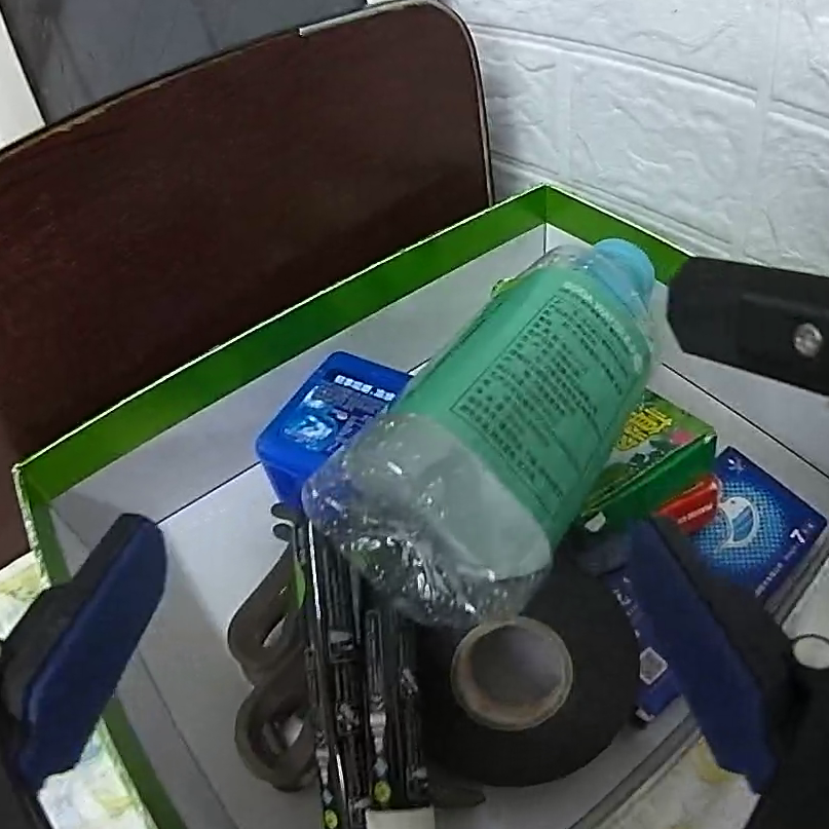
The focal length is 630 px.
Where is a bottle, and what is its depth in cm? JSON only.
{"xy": [455, 496], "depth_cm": 12.7}
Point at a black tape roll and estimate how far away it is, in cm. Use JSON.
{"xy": [495, 714], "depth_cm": 15.8}
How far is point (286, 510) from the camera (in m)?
0.219
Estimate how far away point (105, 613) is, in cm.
7.9
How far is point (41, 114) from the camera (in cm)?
19.4
